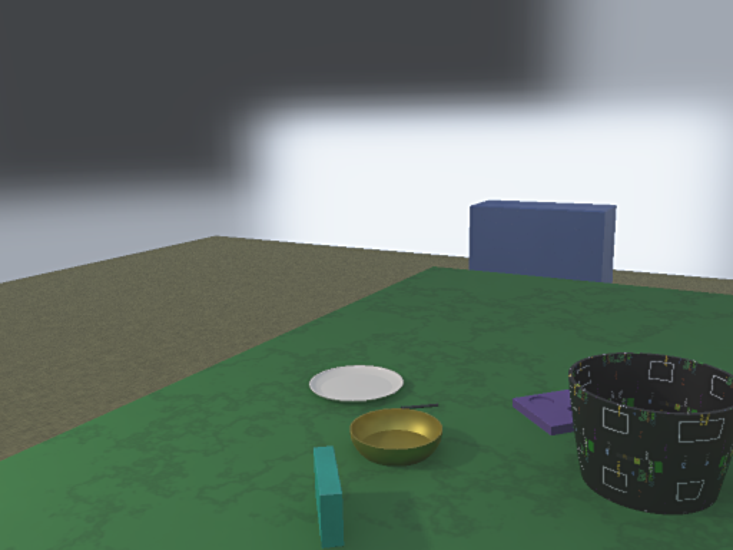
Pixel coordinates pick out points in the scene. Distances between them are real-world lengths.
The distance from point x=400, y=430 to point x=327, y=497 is 0.24 meters.
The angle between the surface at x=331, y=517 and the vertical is 0°.
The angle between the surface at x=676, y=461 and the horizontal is 81°.
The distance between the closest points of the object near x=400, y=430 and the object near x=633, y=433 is 0.14 meters.
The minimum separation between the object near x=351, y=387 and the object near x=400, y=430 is 0.07 meters.
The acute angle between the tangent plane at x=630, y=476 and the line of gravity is 10°.
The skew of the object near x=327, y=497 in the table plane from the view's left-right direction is 82°.
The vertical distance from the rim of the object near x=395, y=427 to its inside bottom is 0.02 meters.
